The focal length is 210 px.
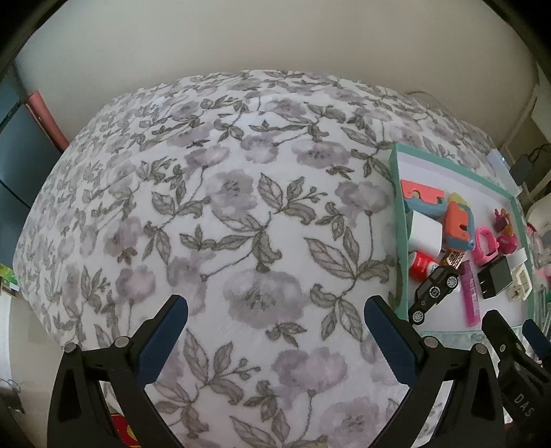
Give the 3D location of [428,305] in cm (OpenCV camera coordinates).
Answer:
(13.3, 5.9, 14.1)

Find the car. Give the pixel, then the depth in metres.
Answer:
[434, 293], 0.140 metres

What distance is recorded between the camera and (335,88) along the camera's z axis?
33.8 centimetres

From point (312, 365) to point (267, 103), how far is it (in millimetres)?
382

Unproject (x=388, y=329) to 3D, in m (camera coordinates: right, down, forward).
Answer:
(0.050, 0.040, 0.077)

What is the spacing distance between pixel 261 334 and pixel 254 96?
0.39 meters

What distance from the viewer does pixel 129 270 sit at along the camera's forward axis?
0.21 m

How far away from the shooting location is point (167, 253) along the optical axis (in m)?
0.21

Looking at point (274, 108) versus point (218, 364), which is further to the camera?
point (274, 108)

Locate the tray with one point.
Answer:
(399, 221)

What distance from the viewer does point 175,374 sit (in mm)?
160

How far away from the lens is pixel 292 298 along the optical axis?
19.0cm

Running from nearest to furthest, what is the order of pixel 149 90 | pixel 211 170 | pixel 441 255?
1. pixel 441 255
2. pixel 211 170
3. pixel 149 90

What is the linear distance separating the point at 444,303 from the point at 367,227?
12.8 cm

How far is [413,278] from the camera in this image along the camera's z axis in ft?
0.60

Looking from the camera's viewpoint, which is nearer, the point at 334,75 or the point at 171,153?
the point at 171,153

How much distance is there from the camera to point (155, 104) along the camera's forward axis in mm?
381

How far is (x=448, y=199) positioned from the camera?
8.65 inches

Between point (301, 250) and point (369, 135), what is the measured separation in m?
0.22
